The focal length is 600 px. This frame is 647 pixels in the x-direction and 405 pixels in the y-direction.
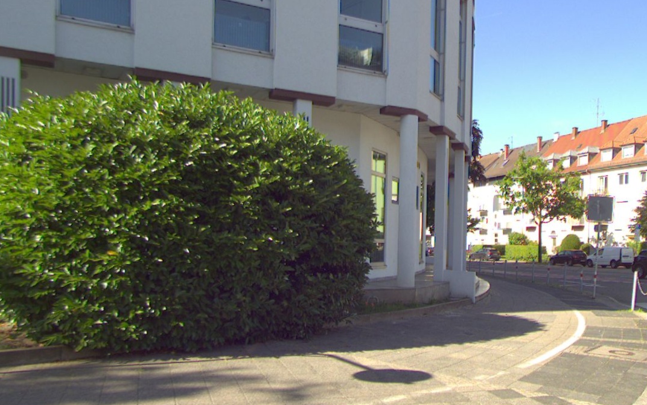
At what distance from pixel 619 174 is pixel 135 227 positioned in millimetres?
66908

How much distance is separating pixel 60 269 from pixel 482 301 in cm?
1001

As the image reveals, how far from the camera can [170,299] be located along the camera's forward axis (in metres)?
6.86

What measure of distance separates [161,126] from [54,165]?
1.20 m

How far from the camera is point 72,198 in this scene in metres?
6.66

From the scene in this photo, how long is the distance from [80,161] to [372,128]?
8.08 m

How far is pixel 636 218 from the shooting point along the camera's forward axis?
54.4m

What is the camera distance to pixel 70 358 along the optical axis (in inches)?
257

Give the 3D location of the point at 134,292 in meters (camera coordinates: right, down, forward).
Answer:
(-2.06, 0.96, 6.73)

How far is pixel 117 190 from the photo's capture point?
266 inches

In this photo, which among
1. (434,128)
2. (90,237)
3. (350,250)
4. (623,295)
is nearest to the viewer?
(90,237)

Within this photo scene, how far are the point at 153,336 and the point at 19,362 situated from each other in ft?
4.25

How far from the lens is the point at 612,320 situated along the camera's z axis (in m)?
10.9

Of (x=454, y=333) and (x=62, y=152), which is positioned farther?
(x=454, y=333)

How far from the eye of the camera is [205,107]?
7640mm

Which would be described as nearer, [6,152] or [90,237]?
[90,237]

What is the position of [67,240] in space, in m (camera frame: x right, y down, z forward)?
(-2.68, 0.41, 6.60)

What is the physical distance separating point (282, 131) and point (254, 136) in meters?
0.38

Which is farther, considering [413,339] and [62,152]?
[413,339]

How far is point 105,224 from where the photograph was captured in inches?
261

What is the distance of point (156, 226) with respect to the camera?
6.80m

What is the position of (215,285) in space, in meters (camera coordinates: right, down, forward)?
(-1.32, 0.99, 7.46)

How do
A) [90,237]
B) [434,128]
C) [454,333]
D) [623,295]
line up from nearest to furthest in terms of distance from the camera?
1. [90,237]
2. [454,333]
3. [434,128]
4. [623,295]
